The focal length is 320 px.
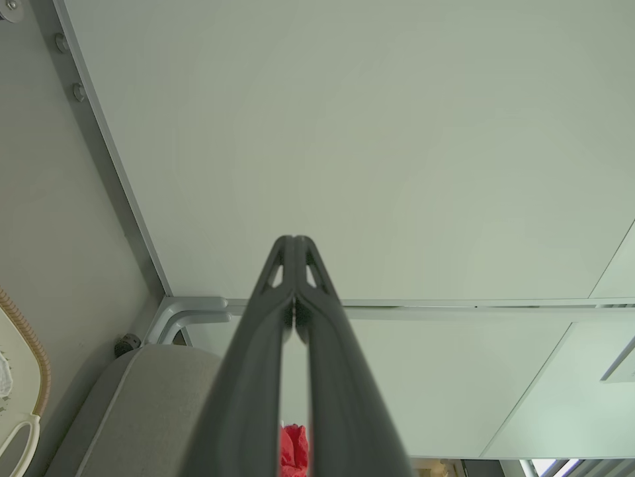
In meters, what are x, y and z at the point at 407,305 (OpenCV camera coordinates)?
(0.232, 0.170, 0.837)

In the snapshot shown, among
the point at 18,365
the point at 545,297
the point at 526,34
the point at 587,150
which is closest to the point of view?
the point at 18,365

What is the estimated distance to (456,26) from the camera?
21.55 inches

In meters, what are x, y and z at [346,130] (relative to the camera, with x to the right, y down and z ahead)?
(0.057, -0.214, 0.647)

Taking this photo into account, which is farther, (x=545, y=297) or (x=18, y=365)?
(x=545, y=297)

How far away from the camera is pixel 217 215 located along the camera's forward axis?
0.742 metres

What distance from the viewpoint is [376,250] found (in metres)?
0.767

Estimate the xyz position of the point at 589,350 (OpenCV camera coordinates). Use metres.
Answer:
(0.739, 0.305, 0.885)

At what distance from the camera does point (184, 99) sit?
1.978 feet

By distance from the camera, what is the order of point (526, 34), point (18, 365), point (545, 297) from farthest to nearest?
1. point (545, 297)
2. point (526, 34)
3. point (18, 365)

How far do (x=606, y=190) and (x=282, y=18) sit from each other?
0.713 metres

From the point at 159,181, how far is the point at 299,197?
1.043 feet

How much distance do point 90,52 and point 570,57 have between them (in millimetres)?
848

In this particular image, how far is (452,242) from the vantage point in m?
0.759

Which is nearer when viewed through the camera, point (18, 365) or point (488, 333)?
point (18, 365)

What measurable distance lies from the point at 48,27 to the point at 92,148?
0.217 meters

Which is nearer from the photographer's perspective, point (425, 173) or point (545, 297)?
point (425, 173)

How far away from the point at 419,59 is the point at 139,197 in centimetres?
64.1

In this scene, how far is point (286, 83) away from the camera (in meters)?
0.602

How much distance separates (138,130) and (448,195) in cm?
66.6

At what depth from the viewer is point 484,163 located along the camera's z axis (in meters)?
0.667

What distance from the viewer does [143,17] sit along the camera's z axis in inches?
20.73

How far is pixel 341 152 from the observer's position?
2.198ft
